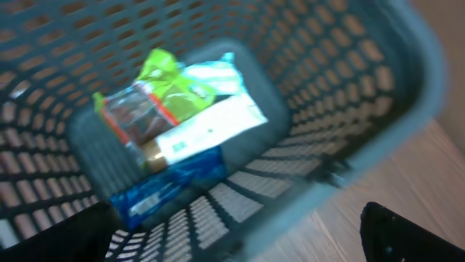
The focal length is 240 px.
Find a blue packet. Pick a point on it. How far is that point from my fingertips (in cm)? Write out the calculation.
Where the fingertips would meet: pixel (231, 215), depth ≈ 9.5 cm
Blue packet: pixel (136, 203), depth ≈ 35.4 cm
Forward = object depth − fingertip depth = 35.4 − 9.5 = 25.9 cm
Right of the fingertips ≈ -14.6 cm
Down from the fingertips ≈ 7.4 cm
Distance = √(forward² + right² + down²) = √(25.9² + (-14.6)² + 7.4²) = 30.6 cm
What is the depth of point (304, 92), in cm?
38.1
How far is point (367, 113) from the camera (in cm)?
27.8
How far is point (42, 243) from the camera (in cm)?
6.2
